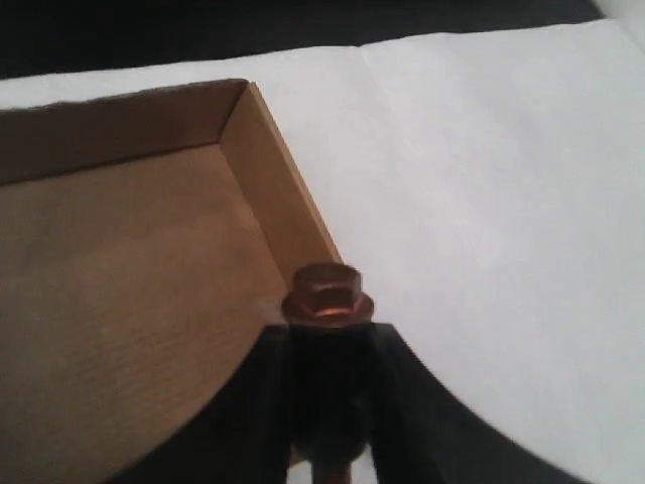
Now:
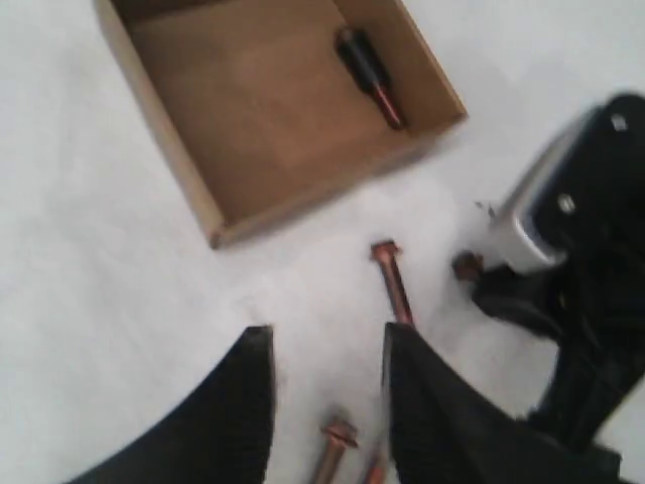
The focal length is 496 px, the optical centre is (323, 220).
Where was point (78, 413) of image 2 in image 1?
out of view
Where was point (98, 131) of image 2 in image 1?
out of view
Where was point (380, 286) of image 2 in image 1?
out of view
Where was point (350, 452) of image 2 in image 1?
out of view
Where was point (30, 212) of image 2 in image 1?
out of view
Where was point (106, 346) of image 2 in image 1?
out of view
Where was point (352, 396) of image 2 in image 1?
out of view
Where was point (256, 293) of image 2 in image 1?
out of view
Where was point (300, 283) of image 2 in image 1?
out of view
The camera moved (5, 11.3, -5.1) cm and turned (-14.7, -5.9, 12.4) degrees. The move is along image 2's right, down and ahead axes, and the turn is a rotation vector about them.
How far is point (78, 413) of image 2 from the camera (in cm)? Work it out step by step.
Same point in image 1: out of view, so can't triangulate
Depth ≈ 21.0 cm
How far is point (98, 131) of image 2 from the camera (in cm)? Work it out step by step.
Same point in image 1: out of view, so can't triangulate
Depth ≈ 23.4 cm
